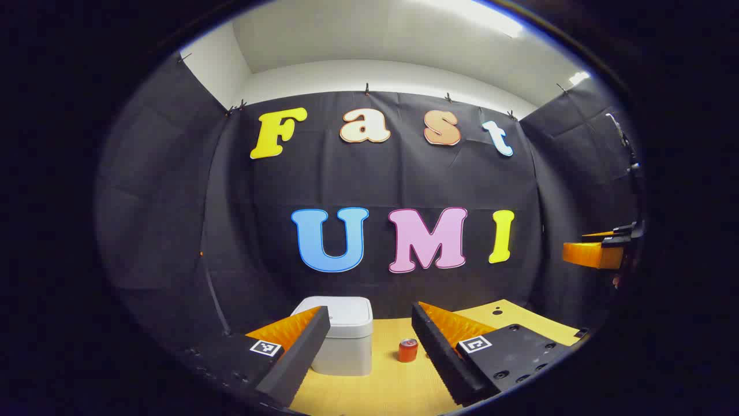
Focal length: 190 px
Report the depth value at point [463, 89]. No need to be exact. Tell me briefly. Point [463, 89] sits about 806 millimeters away.
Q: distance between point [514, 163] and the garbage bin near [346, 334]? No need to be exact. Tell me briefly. They're about 1162 millimeters apart.
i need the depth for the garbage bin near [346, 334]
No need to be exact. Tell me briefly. Its depth is about 349 millimeters.
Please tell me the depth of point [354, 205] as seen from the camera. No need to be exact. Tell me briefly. 769 millimeters from the camera.
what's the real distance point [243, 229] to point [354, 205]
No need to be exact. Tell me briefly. Roughly 568 millimeters in a straight line.
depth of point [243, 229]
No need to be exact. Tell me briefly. The camera is 750 millimeters from point [243, 229].
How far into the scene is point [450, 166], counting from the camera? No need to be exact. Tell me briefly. It's 773 millimeters away.
